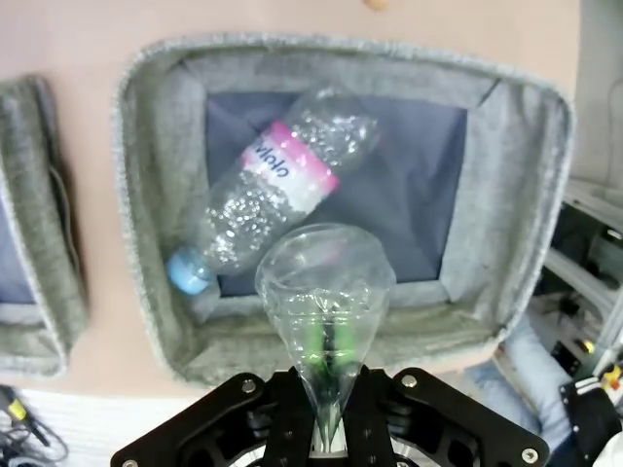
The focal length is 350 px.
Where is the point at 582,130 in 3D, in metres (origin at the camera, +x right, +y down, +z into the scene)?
(1.205, -0.490, 1.180)

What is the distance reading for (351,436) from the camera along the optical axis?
7.8cm

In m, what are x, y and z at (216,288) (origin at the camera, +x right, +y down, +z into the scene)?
(-0.073, 0.037, 0.276)

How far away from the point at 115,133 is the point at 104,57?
105mm

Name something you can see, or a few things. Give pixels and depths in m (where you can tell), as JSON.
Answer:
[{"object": "clear crushed plastic bottle", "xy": [327, 292]}, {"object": "small pink-labelled bottle", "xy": [267, 194], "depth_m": 0.206}]

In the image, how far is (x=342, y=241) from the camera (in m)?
0.135

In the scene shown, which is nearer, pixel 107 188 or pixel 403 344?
pixel 107 188

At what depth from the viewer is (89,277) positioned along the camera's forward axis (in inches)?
10.19

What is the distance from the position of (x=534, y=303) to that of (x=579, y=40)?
1.479 m

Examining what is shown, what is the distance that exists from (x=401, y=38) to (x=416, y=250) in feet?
0.582

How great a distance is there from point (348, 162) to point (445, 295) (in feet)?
0.605

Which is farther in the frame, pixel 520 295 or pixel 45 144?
pixel 520 295

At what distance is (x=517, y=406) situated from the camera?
1061mm

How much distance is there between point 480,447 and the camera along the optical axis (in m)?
0.070

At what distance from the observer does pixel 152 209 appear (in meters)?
0.199

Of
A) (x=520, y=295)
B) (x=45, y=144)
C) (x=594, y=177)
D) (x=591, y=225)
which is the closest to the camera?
(x=45, y=144)

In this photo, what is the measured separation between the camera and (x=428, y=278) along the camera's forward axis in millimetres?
321

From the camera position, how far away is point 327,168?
0.206 m
